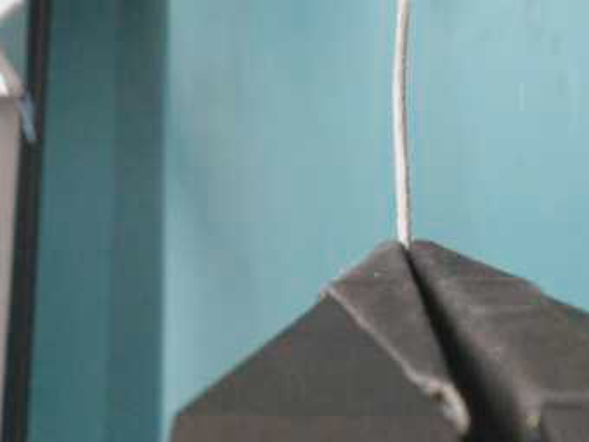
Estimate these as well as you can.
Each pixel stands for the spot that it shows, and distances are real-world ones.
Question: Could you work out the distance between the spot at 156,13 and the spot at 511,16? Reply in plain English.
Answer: The distance of the spot at 156,13 from the spot at 511,16 is about 9.8 cm.

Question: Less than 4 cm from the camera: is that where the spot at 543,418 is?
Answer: No

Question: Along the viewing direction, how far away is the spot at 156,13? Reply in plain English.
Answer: Relative to the camera, the spot at 156,13 sits at a depth of 31.6 cm.

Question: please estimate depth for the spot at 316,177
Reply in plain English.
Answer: The depth at the spot at 316,177 is 29.5 cm.

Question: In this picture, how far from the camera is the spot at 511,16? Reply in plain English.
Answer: The estimated depth of the spot at 511,16 from the camera is 30.9 cm.

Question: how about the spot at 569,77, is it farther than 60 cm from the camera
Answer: No

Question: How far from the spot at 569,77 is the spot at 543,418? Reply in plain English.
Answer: The 3D distance between the spot at 543,418 and the spot at 569,77 comes to 22.9 cm.

